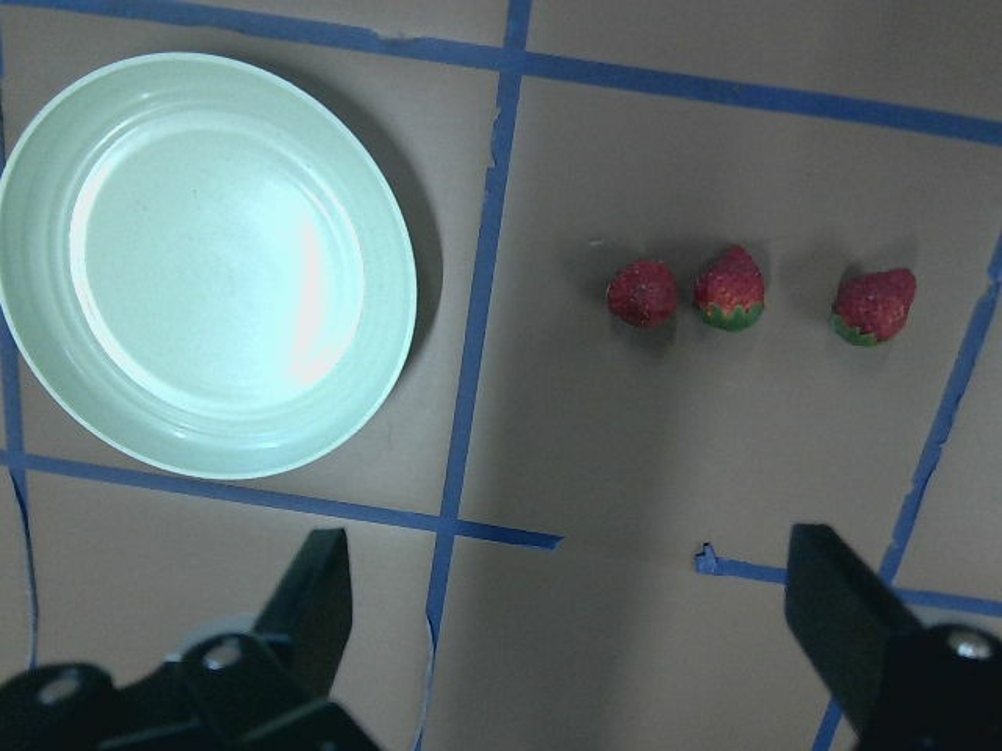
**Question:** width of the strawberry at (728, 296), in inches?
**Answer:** 1.3 in

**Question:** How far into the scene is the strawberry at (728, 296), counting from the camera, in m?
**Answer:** 0.322 m

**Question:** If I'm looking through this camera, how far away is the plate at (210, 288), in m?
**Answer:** 0.353 m

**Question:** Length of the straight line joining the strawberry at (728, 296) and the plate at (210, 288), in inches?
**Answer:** 9.6 in

